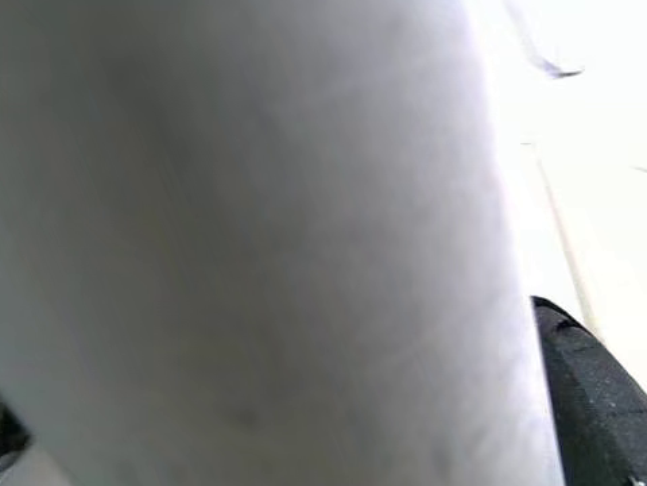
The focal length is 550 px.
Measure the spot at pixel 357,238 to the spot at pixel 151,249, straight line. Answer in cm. 1.8 cm.
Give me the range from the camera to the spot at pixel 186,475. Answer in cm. 5.7 cm.
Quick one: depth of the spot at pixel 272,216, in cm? 4.7 cm.
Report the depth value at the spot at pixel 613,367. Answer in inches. 2.7 in.
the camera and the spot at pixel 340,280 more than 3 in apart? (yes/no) No.
